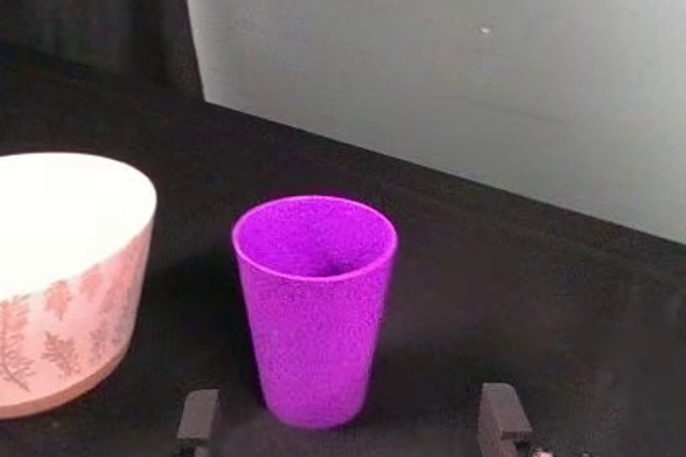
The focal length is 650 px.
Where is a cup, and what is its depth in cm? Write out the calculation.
Location: (315, 254)
Edge pixels: (314, 197), (314, 428)
Apparent span = 428 - 197 = 231 px
Actual span: about 9.8 cm
Distance = focal length * actual span / apparent span = 650 * 9.8 / 231 = 27.6 cm
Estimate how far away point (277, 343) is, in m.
0.252
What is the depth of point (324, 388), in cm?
26.1
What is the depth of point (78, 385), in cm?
27.5
